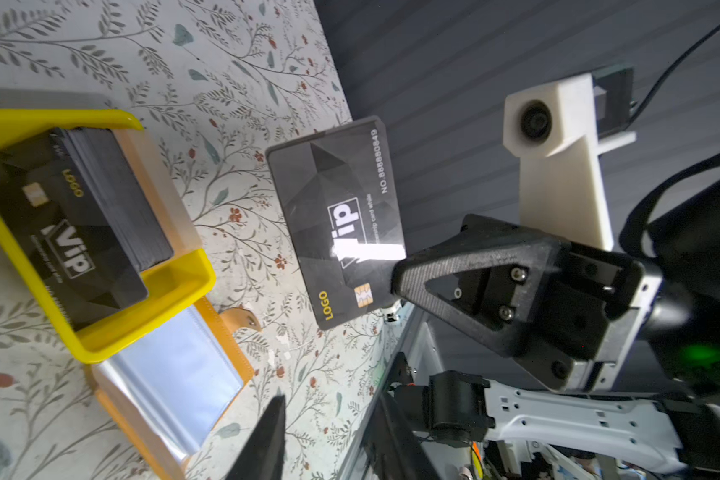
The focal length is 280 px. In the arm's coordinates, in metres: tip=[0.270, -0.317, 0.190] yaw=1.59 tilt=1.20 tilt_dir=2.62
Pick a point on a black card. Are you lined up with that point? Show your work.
Black card: at (336, 215)
Where the gripper would land if lowered straight down: (128, 408)
Gap right in the image: about 0.006 m
Gap up in the image: about 0.076 m
Image right, in the arm's axes = (cos(yaw), sin(yaw)) = (cos(1.59), sin(1.59)) = (-0.019, 1.000)
Image up, in the arm's axes = (-sin(yaw), cos(yaw)) = (-1.000, -0.019)
Move = gap right * image right + gap up * image up = 0.006 * (-0.019, 1.000) + 0.076 * (-1.000, -0.019) = (-0.076, 0.005) m
Target = tip + move = (0.270, -0.317) + (-0.076, 0.005) = (0.194, -0.312) m
Length of the move = sqrt((-0.076)^2 + 0.005^2) = 0.076 m
Lined up (within 0.02 m)? 0.076 >= 0.02, so no
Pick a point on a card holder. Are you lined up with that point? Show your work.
Card holder: at (171, 376)
Where the gripper would land if lowered straight down: (128, 408)
Gap right in the image: about 0.027 m
Gap up in the image: about 0.019 m
Image right, in the arm's axes = (cos(yaw), sin(yaw)) = (cos(1.59), sin(1.59)) = (-0.019, 1.000)
Image up, in the arm's axes = (-sin(yaw), cos(yaw)) = (-1.000, -0.019)
Move = gap right * image right + gap up * image up = 0.027 * (-0.019, 1.000) + 0.019 * (-1.000, -0.019) = (-0.020, 0.027) m
Target = tip + move = (0.270, -0.317) + (-0.020, 0.027) = (0.250, -0.290) m
Length of the move = sqrt((-0.020)^2 + 0.027^2) = 0.034 m
Lined up (within 0.02 m)? 0.034 >= 0.02, so no
